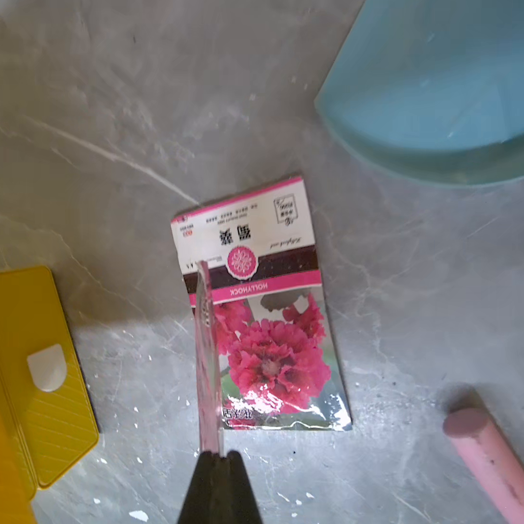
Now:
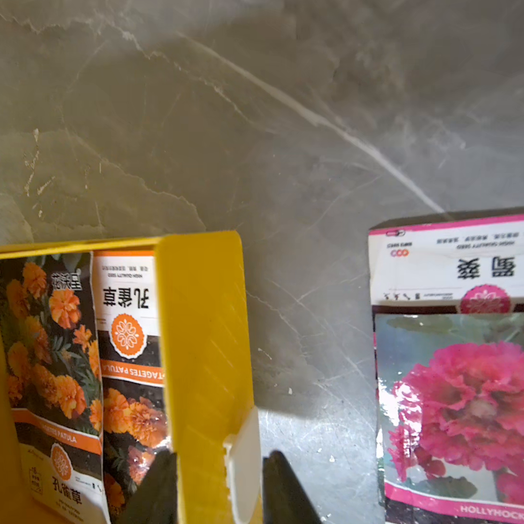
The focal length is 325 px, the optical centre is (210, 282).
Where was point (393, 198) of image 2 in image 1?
[168, 199]
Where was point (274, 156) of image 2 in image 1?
[96, 188]
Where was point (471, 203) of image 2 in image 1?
[208, 191]
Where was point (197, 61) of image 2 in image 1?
[38, 133]
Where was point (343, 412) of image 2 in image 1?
[185, 364]
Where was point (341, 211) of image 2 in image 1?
[143, 216]
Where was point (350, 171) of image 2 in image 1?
[140, 187]
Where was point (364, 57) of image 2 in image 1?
[128, 111]
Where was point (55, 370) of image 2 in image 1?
out of view
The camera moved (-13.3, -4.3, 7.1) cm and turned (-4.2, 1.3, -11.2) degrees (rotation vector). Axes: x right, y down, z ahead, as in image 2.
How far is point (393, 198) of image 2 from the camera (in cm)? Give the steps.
In image 1: (168, 199)
Lens distortion: small, but non-square pixels can throw off triangulation
Depth by eye ≈ 19.0 cm
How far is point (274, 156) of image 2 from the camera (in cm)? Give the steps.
In image 1: (96, 188)
Lens distortion: small, but non-square pixels can throw off triangulation
Depth by eye ≈ 21.5 cm
